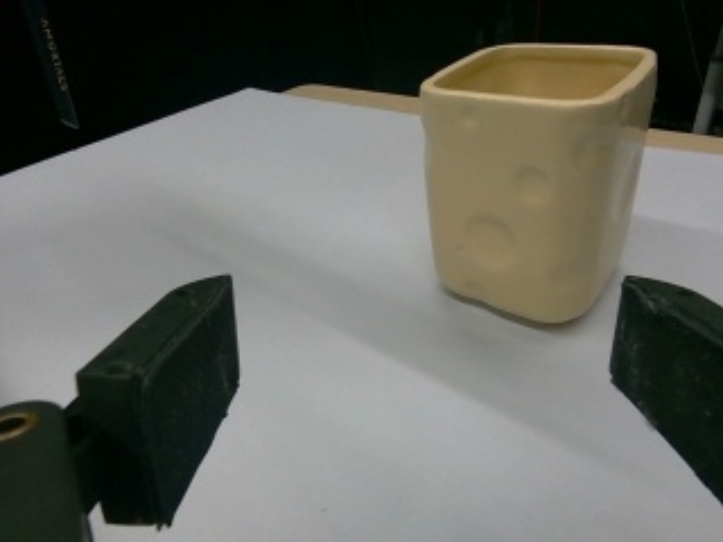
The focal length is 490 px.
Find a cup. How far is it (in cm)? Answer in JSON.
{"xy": [536, 107], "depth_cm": 17.5}
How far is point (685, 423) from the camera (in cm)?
7.7
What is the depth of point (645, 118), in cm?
20.8
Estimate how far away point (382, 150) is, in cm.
44.7
